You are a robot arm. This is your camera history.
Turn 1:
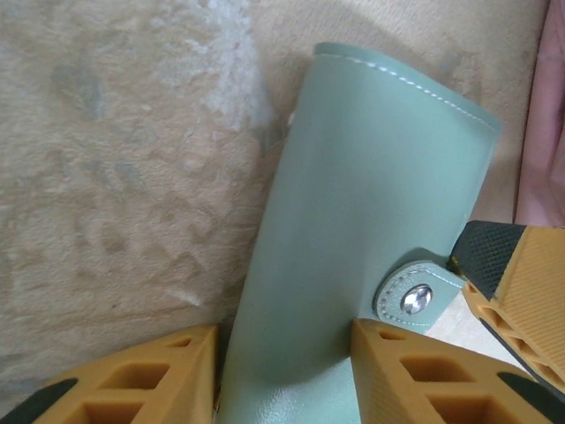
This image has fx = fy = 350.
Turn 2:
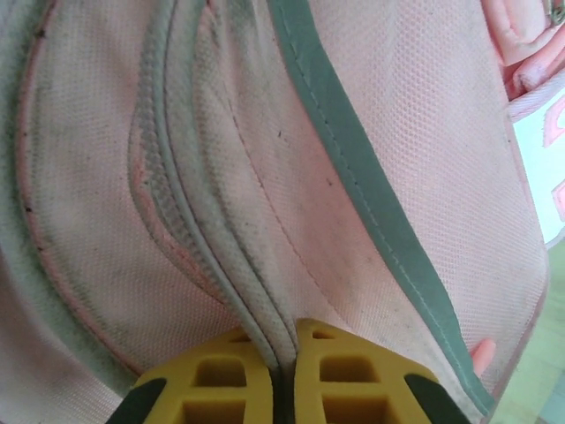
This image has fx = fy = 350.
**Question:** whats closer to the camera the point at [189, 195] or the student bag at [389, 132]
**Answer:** point at [189, 195]

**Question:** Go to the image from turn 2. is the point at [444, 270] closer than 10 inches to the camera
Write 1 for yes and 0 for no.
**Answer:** 1

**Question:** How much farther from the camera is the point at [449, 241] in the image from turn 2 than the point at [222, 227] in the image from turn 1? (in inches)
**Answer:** 2.1

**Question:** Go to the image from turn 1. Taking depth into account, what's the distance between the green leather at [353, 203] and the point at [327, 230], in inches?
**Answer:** 0.3

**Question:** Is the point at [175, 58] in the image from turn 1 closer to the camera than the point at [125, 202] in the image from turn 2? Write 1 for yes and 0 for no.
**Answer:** 1

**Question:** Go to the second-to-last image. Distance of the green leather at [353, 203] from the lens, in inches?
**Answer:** 3.0

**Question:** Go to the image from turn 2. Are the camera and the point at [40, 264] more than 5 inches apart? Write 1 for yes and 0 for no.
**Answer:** 0

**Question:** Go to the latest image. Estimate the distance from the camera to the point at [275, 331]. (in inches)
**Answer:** 2.9

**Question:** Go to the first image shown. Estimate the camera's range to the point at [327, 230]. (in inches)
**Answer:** 3.0

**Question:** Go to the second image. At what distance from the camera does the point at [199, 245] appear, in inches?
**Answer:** 2.7

